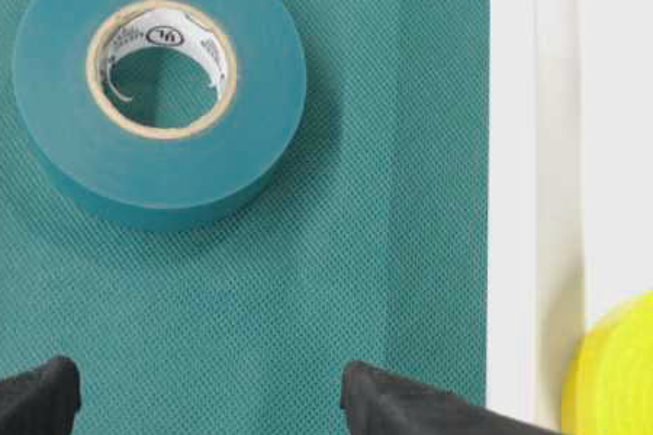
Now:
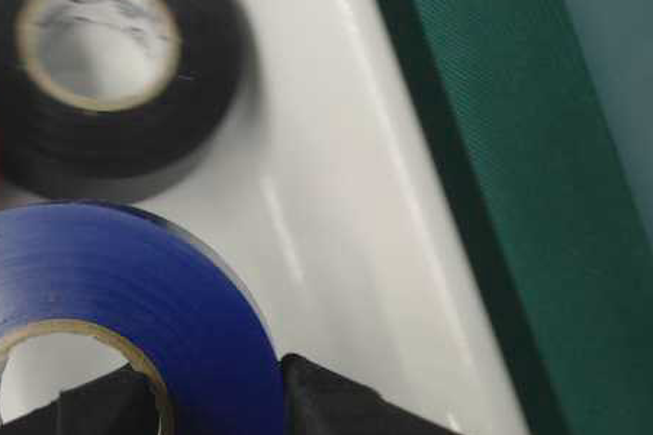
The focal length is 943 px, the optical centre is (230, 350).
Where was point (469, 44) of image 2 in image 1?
out of view
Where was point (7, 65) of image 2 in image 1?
out of view
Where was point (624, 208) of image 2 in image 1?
out of view
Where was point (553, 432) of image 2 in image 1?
out of view
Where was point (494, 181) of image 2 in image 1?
out of view
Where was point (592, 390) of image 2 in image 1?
out of view
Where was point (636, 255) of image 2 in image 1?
out of view
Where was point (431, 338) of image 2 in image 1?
out of view
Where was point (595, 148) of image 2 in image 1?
out of view
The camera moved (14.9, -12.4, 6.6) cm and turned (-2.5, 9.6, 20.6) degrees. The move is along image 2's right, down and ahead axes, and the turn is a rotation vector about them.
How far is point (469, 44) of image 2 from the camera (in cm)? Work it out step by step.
Same point in image 1: out of view, so can't triangulate
Estimated depth ≈ 26.5 cm
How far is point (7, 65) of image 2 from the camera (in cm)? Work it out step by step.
Same point in image 1: out of view, so can't triangulate
Estimated depth ≈ 21.7 cm
